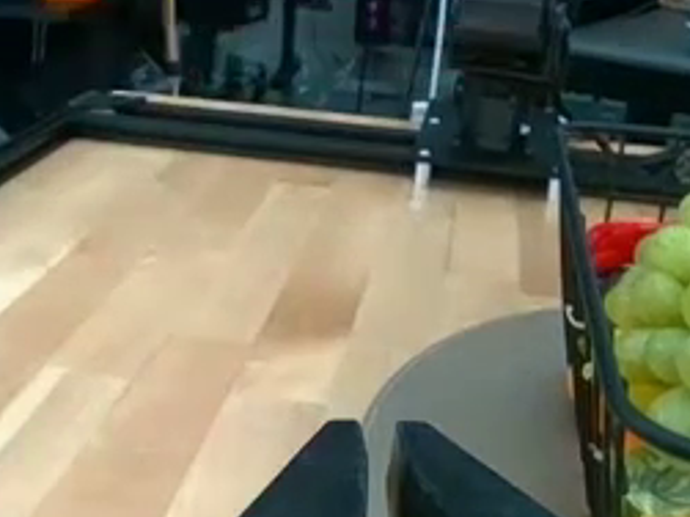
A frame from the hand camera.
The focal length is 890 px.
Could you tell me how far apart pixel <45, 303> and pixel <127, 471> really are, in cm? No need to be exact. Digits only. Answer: 18
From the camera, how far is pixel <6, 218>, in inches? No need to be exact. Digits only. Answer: 26
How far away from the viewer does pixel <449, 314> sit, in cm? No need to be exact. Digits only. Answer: 56
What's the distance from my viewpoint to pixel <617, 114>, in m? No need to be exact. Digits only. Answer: 1.12
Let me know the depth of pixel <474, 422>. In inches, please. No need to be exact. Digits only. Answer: 18
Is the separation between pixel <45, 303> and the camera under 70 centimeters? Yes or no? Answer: Yes.
